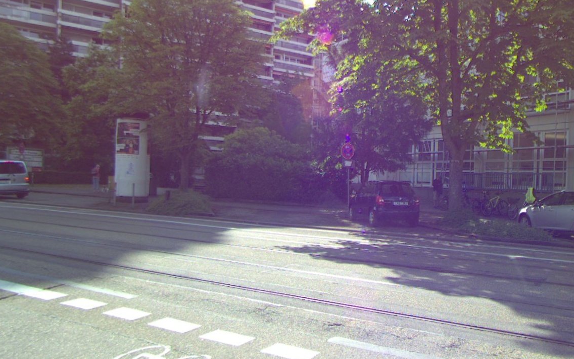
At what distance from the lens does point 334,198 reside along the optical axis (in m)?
24.4

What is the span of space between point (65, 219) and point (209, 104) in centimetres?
879

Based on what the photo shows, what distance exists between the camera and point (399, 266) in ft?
24.6

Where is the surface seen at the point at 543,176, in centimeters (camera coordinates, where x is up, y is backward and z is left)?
(15, -2134, -1170)

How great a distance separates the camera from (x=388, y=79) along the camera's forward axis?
18.1 metres

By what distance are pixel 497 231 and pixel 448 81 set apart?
6349 mm

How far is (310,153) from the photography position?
2850cm

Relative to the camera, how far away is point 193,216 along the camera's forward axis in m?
17.2

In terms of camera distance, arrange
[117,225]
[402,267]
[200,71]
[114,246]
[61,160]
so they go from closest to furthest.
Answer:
1. [402,267]
2. [114,246]
3. [117,225]
4. [200,71]
5. [61,160]

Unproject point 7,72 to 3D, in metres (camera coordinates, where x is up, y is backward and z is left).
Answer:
(6.11, -32.23, 16.38)

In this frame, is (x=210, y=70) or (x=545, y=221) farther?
(x=210, y=70)

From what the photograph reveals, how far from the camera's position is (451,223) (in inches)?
588

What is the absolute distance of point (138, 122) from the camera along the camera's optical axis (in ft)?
82.6

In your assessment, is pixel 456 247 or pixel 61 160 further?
pixel 61 160

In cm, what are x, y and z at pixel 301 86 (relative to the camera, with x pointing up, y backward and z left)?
(1021, -5740, -179)

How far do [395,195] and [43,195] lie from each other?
19.9 m

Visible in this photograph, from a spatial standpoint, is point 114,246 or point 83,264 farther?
point 114,246

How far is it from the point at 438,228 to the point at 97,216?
10130mm

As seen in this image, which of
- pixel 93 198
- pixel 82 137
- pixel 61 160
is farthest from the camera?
pixel 61 160

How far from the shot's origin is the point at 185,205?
19.7 meters

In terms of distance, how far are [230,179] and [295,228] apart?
48.2ft

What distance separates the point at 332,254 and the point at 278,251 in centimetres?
99

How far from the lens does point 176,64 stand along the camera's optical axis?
72.0 ft
